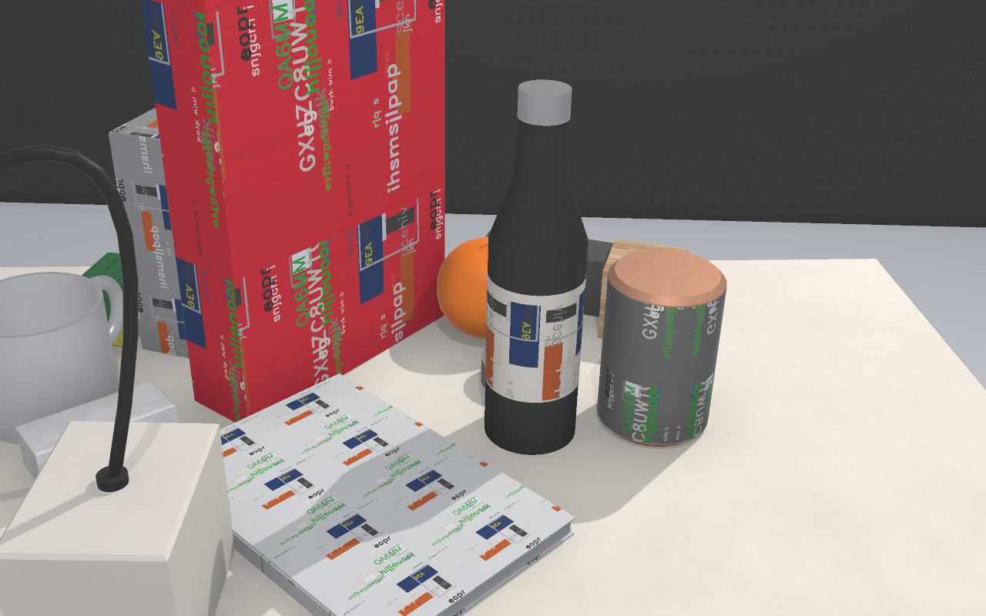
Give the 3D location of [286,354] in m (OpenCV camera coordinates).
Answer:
(-0.135, 0.031, 0.716)

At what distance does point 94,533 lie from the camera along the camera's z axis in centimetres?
48.9

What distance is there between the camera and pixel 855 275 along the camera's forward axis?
0.927m

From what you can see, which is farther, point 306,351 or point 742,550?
point 306,351

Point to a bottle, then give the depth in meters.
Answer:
[536, 285], 0.635 meters

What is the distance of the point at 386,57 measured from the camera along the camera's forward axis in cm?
70.4

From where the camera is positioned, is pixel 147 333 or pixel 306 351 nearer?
pixel 306 351

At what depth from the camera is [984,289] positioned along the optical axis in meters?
2.923

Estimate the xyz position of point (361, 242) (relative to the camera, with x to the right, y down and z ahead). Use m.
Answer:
(-0.089, -0.044, 0.742)

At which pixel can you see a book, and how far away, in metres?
[376,508], 0.625 metres

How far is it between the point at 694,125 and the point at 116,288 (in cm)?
257.7

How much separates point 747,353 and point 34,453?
0.491 m

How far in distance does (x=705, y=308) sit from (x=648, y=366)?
0.051 meters

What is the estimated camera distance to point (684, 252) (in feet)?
2.313

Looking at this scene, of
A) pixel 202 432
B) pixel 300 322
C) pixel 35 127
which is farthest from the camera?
pixel 35 127

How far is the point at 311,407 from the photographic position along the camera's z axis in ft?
2.341

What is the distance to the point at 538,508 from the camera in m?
0.628

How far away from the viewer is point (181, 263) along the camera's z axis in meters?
0.685

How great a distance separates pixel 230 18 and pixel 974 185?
3060 mm
